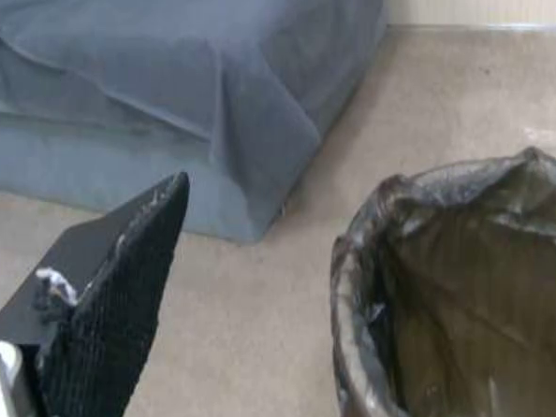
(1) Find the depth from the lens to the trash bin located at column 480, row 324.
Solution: 0.448 m
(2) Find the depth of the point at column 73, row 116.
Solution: 0.826 m
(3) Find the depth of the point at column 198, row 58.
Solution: 0.646 m
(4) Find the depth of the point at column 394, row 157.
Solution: 0.879 m
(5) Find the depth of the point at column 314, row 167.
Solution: 0.919 m
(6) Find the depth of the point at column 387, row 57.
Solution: 1.163 m
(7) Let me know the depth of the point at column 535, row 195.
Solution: 0.362 m
